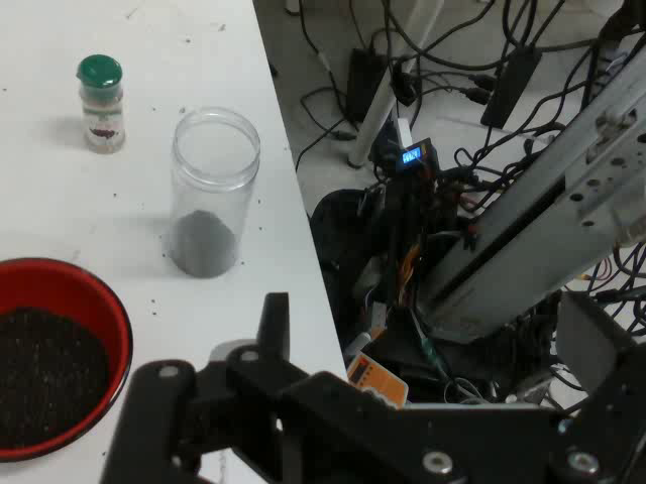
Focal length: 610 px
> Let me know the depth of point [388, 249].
97.0 cm
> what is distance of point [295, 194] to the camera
64.9 cm
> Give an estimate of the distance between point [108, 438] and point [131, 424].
43.4 cm
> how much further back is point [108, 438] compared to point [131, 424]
39.0 cm
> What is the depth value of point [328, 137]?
138.3 cm
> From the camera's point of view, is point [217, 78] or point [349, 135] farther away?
point [349, 135]
